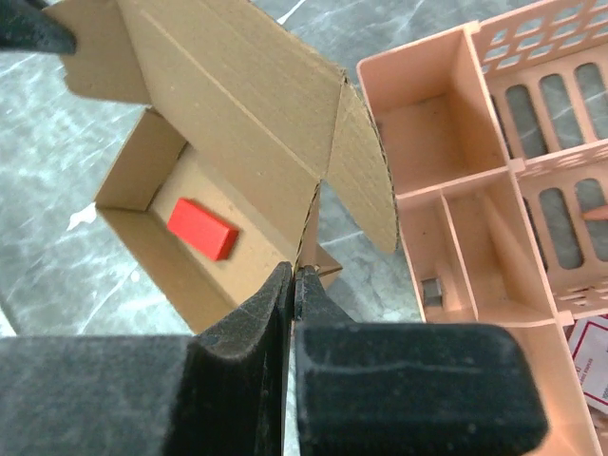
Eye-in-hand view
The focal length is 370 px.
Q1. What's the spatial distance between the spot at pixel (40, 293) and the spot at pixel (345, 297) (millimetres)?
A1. They're about 300 mm apart.

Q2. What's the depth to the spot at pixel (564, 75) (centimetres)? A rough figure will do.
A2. 27 cm or so.

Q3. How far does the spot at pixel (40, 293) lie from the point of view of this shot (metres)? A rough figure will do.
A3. The depth is 0.36 m.

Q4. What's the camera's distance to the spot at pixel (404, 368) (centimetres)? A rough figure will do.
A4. 4 cm, roughly.

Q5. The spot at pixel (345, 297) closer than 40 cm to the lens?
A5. yes

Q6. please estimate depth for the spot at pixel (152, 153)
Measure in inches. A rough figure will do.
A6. Estimated at 12 in.

